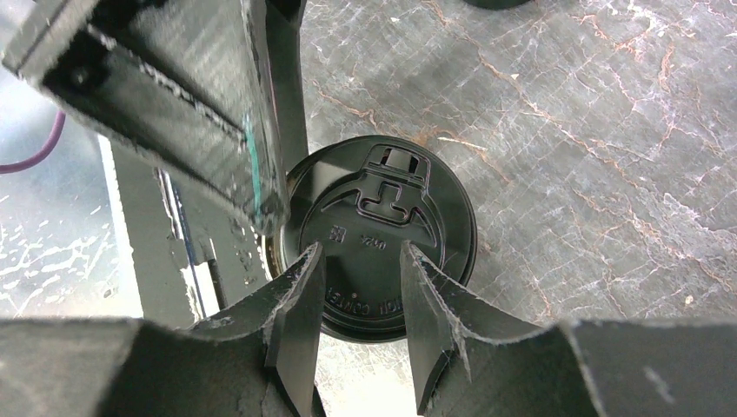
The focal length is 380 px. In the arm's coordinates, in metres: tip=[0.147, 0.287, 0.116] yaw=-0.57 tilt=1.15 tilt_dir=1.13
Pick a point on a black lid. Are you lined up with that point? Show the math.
Black lid: pixel (377, 195)
Spot straight below the gripper: (366, 253)
Offset right in the image ≈ 0.005 m
Offset up in the image ≈ 0.025 m
Image right, in the arm's axes = (cos(yaw), sin(yaw)) = (cos(-0.57), sin(-0.57)) = (0.842, -0.540)
Image up, in the arm's axes = (-sin(yaw), cos(yaw)) = (0.540, 0.842)
Move = offset right × image right + offset up × image up = 0.005 × (0.842, -0.540) + 0.025 × (0.540, 0.842) = (0.018, 0.018) m
New position = tip + move = (0.147, 0.287) + (0.018, 0.018) = (0.165, 0.305) m
Length of the move = √(0.018² + 0.018²) = 0.025 m
Lined up (within 0.02 m)? 0.025 ≥ 0.02, so no
